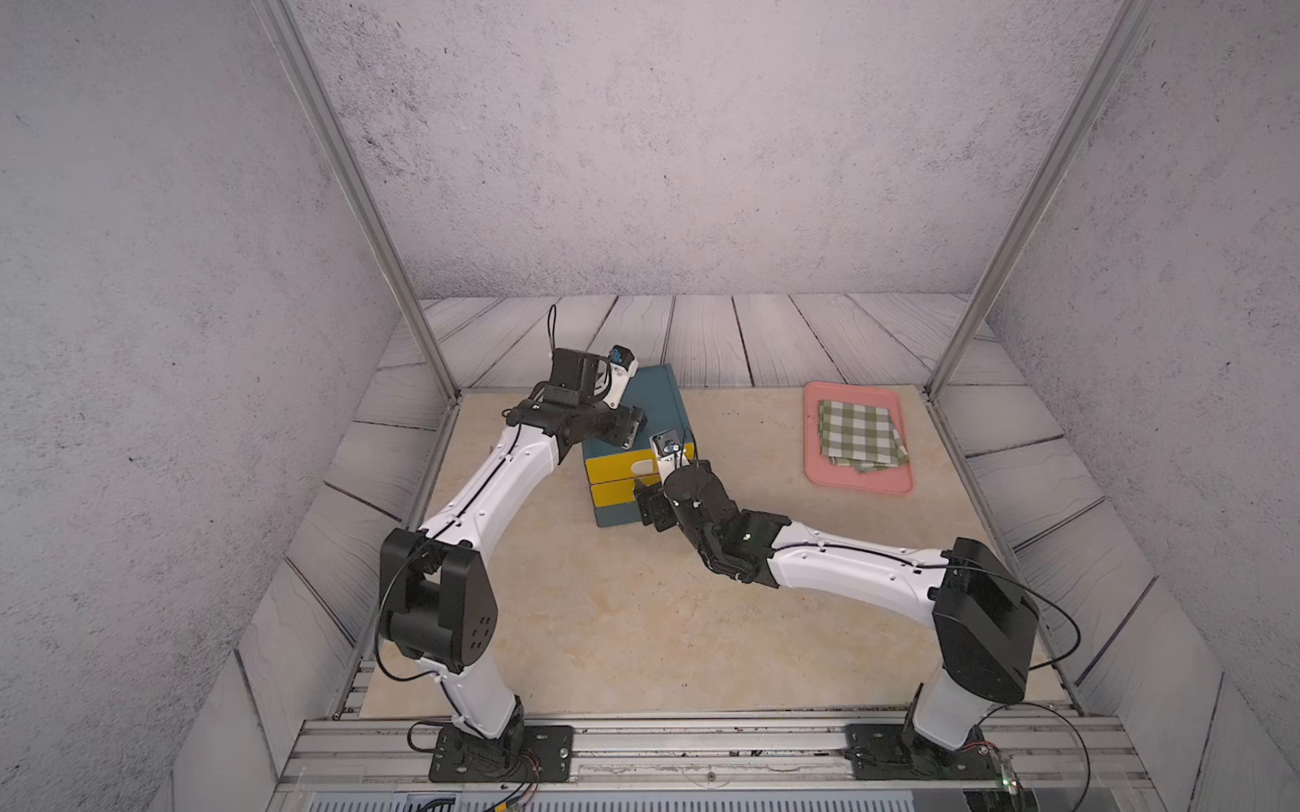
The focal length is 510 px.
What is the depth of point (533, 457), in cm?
57.5
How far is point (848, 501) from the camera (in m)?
1.038
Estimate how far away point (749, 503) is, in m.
1.044
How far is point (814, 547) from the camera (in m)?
0.560
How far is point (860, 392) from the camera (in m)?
1.235
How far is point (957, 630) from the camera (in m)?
0.432
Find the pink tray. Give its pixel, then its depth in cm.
(898, 479), 106.4 cm
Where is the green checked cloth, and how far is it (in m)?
(857, 436), 1.127 m
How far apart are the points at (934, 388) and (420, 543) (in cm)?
119.0
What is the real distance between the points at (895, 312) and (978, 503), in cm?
44.1
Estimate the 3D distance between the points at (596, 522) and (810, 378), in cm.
63.9
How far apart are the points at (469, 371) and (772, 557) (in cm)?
93.1
